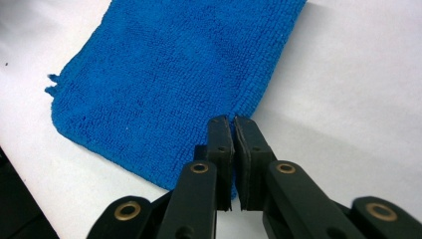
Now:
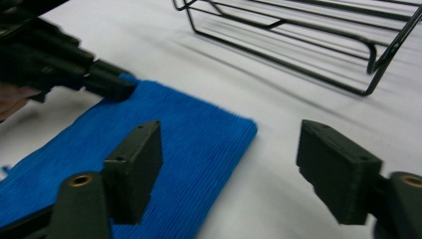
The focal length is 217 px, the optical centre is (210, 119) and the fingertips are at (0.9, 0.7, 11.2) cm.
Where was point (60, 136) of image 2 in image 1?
[93, 38]
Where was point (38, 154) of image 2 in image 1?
[78, 59]
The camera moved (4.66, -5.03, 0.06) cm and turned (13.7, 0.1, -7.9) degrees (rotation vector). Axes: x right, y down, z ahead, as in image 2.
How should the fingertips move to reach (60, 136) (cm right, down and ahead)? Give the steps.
In image 1: (93, 38)
Lens distortion: small
Without the rotation = (93, 38) rotated by (-13.7, -0.1, 7.9) degrees = (108, 79)
Parallax in y = 79 - 136 = -57 px
Pixels from centre = 79 - 119 = -40 px
Depth = (focal length * move down - pixels from centre * move ahead) / parallax = (217 * (-5.03) - (-40) * 0.06) / (-57) = (-1091.51 - (-2.4)) / (-57) = -1089.11 / (-57) = 19.1 cm
Right of the camera: about -13.4 cm
Down from the camera: about 1.6 cm
Offset = (right, down, depth) - fingertips = (-13.4, 1.6, 19.1) - (0.9, 0.7, 11.2) = (-14.3, 0.9, 7.9) cm
Between the fingers? no
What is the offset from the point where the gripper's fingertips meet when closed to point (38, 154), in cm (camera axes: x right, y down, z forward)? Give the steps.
In image 1: (78, 59)
Lens distortion: small
Without the rotation = (78, 59) rotated by (-13.7, -0.1, 7.9) degrees = (89, 96)
Parallax in y = 96 - 154 = -58 px
Pixels from centre = 96 - 119 = -23 px
Depth = (focal length * move down - pixels from centre * move ahead) / parallax = (217 * (-5.03) - (-23) * 0.06) / (-58) = (-1091.51 - (-1.38)) / (-58) = -1090.13 / (-58) = 18.8 cm
Right of the camera: about -15.1 cm
Down from the camera: about 3.1 cm
Offset = (right, down, depth) - fingertips = (-15.1, 3.1, 18.8) - (0.9, 0.7, 11.2) = (-16.0, 2.4, 7.6) cm
Between the fingers? no
